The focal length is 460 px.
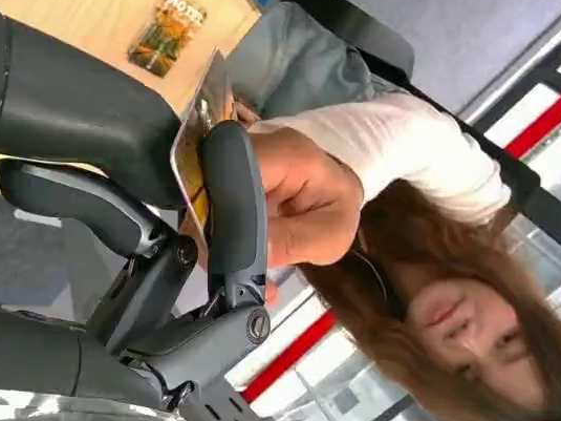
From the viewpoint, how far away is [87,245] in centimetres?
124.3

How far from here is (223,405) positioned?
1.029 metres

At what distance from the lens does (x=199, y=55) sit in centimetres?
52.3

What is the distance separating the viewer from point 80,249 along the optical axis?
1.253 m

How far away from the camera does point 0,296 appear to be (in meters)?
1.598

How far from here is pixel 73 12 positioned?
395mm
